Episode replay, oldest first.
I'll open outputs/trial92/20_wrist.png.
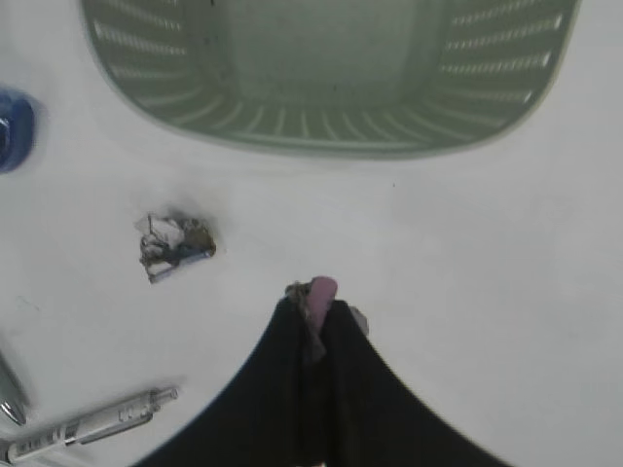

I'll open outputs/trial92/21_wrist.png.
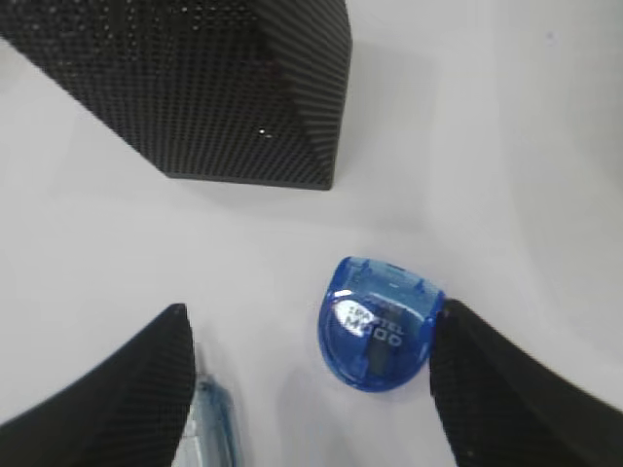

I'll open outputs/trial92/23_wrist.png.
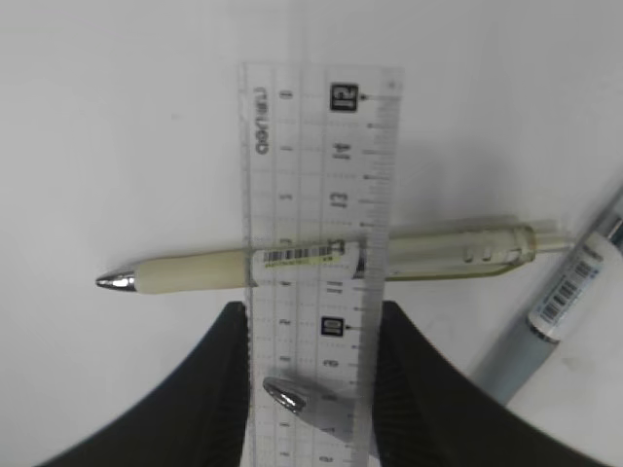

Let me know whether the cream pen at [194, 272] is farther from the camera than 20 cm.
nope
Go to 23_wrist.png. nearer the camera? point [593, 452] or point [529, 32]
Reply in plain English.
Of point [593, 452] and point [529, 32], the camera is closer to point [529, 32].
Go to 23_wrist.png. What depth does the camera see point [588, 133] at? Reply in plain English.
Measured from the camera, point [588, 133] is 13.0 cm away.
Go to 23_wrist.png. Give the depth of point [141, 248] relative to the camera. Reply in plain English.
In camera coordinates, point [141, 248] has a depth of 16.0 cm.
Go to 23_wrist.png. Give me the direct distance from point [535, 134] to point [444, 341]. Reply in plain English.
From point [535, 134] to point [444, 341] it is 7.3 cm.
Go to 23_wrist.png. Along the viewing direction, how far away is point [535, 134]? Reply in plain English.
In camera coordinates, point [535, 134] has a depth of 13.1 cm.
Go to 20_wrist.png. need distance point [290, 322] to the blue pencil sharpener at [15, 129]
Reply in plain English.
A straight line from point [290, 322] to the blue pencil sharpener at [15, 129] would be 18.7 cm long.
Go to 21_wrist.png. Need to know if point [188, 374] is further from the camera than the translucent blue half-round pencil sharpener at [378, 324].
nope
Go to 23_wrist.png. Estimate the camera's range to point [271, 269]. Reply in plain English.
The picture puts point [271, 269] at a depth of 14.3 cm.
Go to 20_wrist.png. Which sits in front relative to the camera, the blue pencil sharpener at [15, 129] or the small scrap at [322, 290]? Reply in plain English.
Comparing how far the blue pencil sharpener at [15, 129] and the small scrap at [322, 290] are from the camera, the nearer is the small scrap.
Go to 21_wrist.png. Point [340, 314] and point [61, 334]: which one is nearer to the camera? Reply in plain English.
Between point [340, 314] and point [61, 334], the lens is nearest to point [340, 314].
